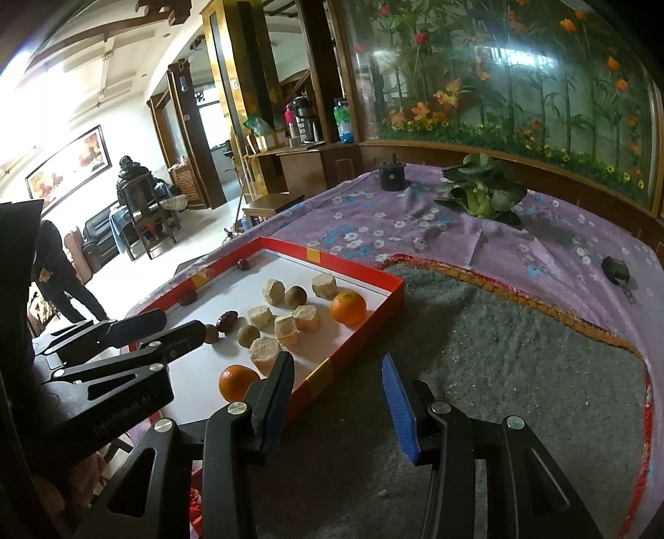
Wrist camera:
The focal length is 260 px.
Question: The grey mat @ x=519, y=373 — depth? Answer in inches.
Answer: 7 inches.

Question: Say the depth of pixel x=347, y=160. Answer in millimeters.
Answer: 1447 millimeters.

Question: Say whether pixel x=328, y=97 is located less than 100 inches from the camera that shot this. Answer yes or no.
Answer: Yes.

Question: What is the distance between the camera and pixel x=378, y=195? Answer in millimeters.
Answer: 535 millimeters.

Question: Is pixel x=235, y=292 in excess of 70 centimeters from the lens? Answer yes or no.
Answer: No.

